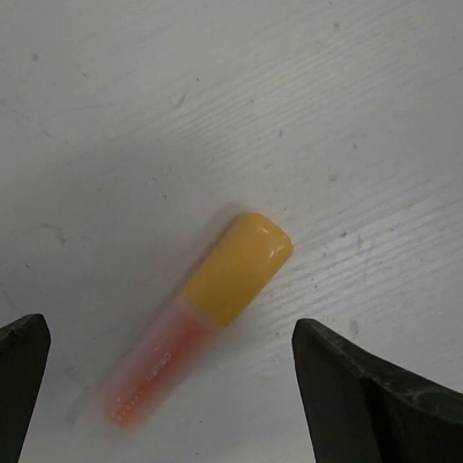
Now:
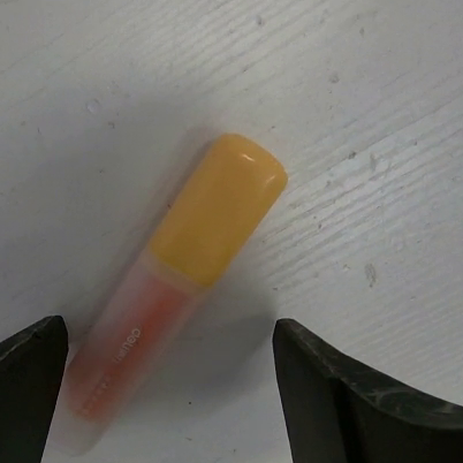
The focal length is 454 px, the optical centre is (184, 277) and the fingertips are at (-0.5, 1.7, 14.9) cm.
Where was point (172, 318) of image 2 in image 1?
[196, 347]
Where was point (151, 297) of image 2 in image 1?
[181, 330]
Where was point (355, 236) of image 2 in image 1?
[343, 297]
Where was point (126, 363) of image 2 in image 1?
[156, 380]
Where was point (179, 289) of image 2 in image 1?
[203, 325]
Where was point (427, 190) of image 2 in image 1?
[401, 266]
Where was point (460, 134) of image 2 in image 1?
[426, 226]
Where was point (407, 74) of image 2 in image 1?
[387, 179]
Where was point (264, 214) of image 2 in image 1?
[273, 274]
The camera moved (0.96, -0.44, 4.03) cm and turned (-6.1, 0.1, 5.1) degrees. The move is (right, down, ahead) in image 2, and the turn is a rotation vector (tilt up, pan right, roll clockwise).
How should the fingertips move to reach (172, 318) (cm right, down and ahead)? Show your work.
In image 1: (196, 347)
Lens distortion: small
Without the rotation = (196, 347) rotated by (6.1, -0.1, -5.1) degrees = (199, 297)
Disparity in x = 199 − 172 = 27 px
Pixels from centre = 199 − 184 = 15 px
Depth = (focal length × move right − pixels from centre × move ahead) ÷ disparity = (454 × 0.96 − 15 × 4.03) ÷ 27 = (435.84 − 60.45) ÷ 27 = 375.39 ÷ 27 = 13.9 cm
Right of the camera = (x − centre x) × depth ÷ focal length = (172 − 184) × 13.9 ÷ 454 = -0.4 cm
Down from the camera = (y − centre y) × depth ÷ focal length = (318 − 277) × 13.9 ÷ 454 = 1.3 cm
Offset = (right, down, depth) − fingertips = (-0.4, 1.3, 13.9) − (-0.5, 1.7, 14.9) = (0.1, -0.4, -1.0) cm
Between the fingers? maybe
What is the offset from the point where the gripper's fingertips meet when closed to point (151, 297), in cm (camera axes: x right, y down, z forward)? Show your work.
In image 1: (181, 330)
Lens distortion: small
Without the rotation = (181, 330) rotated by (6.1, -0.1, -5.1) degrees = (183, 282)
Disparity in x = 183 − 151 = 32 px
Pixels from centre = 183 − 184 = -1 px
Depth = (focal length × move right − pixels from centre × move ahead) ÷ disparity = (454 × 0.96 − (-1) × 4.03) ÷ 32 = (435.84 − (-4.03)) ÷ 32 = 439.87 ÷ 32 = 13.7 cm
Right of the camera = (x − centre x) × depth ÷ focal length = (151 − 184) × 13.7 ÷ 454 = -1.0 cm
Down from the camera = (y − centre y) × depth ÷ focal length = (297 − 277) × 13.7 ÷ 454 = 0.6 cm
Offset = (right, down, depth) − fingertips = (-1.0, 0.6, 13.7) − (-0.5, 1.7, 14.9) = (-0.5, -1.1, -1.2) cm
Between the fingers? maybe
